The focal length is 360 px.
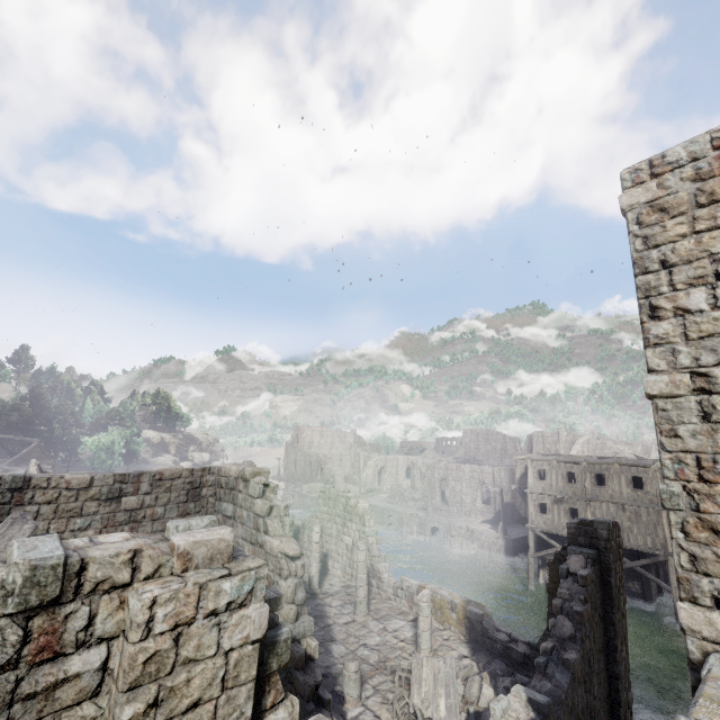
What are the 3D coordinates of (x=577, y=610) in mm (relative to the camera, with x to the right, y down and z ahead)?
(6330, 7279, 10469)

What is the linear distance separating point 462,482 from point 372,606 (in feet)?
111

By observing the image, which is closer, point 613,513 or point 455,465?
point 613,513

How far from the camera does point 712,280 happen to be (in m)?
4.32

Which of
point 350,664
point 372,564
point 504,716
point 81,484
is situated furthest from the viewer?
point 372,564

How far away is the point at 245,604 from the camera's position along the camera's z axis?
12.5 ft

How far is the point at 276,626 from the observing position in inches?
175

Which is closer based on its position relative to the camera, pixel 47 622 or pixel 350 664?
pixel 47 622

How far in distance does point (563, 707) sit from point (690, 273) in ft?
34.6

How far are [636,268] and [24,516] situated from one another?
45.5 ft

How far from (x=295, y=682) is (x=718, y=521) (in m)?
9.07

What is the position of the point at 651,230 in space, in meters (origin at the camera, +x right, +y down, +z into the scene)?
(3.94, -1.76, 4.86)

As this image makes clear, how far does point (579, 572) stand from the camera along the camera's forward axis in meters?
11.2

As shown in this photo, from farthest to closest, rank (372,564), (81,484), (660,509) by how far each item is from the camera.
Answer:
(660,509) > (372,564) > (81,484)

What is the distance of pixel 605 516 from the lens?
2692 centimetres

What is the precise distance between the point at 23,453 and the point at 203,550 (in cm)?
5598

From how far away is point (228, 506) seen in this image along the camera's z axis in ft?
39.2

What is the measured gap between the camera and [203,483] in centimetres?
1318

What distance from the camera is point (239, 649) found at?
12.1 feet

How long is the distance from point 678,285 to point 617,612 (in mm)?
12465

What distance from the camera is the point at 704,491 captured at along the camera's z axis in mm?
4113

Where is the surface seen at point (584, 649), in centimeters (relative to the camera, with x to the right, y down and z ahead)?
(636, 821, 1020)

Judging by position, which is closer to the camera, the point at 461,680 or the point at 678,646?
the point at 461,680
